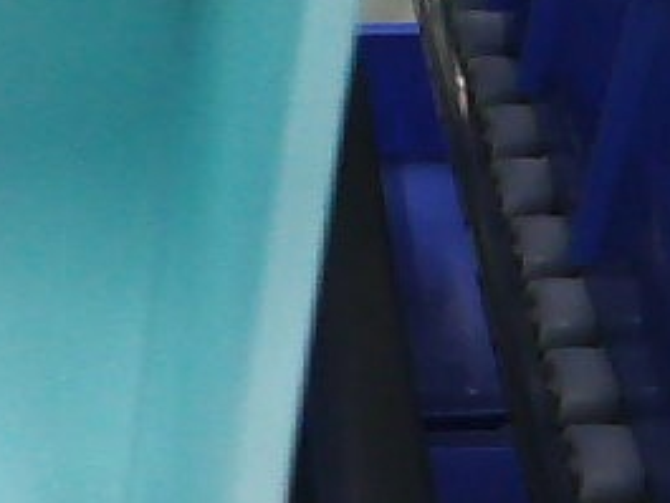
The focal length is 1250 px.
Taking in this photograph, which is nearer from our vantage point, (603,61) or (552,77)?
(603,61)

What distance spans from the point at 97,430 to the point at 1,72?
2.50 inches

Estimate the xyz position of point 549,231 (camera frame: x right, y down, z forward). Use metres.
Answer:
(0.089, -0.008, 0.545)

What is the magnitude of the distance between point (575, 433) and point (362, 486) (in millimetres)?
102

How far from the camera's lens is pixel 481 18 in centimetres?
65.5

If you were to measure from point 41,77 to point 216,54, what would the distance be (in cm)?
4.7

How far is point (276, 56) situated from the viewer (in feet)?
0.377

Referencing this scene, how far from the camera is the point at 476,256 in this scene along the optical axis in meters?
0.547

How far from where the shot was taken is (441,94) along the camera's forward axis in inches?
22.55

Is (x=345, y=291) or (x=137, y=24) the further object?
(x=345, y=291)

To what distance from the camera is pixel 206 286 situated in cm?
13.5

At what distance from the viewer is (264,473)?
0.087m

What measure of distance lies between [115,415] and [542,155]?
42.8 centimetres

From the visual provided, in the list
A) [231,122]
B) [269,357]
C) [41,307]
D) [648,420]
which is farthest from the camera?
[648,420]

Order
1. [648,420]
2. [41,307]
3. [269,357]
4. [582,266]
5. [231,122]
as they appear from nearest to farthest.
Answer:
[269,357], [231,122], [41,307], [648,420], [582,266]

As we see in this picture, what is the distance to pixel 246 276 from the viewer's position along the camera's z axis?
105 mm

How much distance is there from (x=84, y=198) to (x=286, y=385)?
0.111 m

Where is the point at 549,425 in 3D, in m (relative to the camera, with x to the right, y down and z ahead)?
(0.080, 0.066, 0.486)

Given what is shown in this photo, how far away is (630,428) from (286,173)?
1.292 feet

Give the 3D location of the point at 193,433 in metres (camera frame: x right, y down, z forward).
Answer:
(-0.013, 0.018, 0.119)

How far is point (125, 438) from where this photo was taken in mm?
178

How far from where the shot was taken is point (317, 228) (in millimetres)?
96

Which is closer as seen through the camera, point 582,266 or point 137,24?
point 137,24
